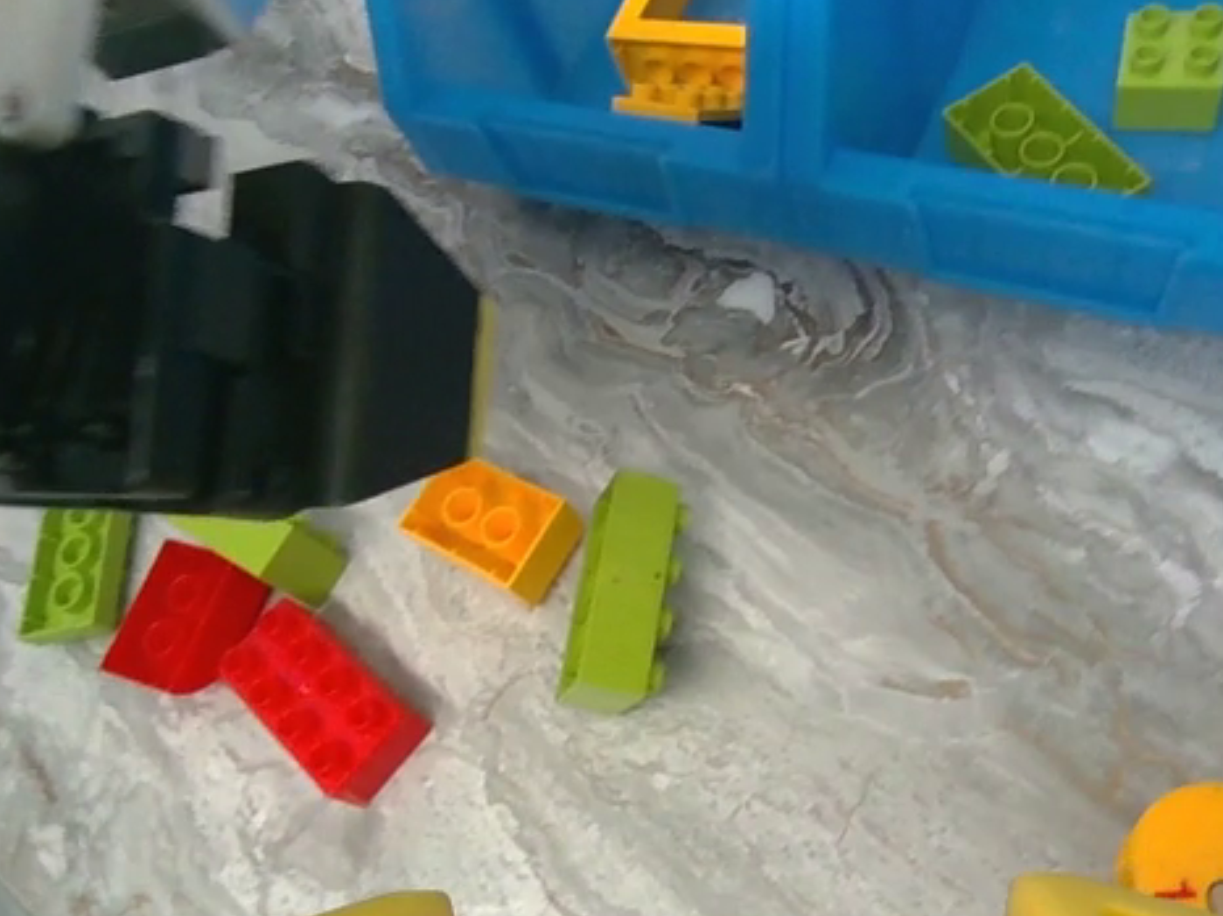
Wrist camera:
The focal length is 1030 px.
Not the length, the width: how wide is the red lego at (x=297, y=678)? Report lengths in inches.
about 1.2 inches
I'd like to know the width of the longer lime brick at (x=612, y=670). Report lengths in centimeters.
about 2.4 centimeters
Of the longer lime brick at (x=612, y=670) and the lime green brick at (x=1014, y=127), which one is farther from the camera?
the lime green brick
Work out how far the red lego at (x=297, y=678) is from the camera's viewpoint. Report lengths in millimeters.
about 311 millimeters
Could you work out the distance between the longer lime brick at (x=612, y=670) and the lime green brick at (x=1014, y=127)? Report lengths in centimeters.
about 21.6 centimeters
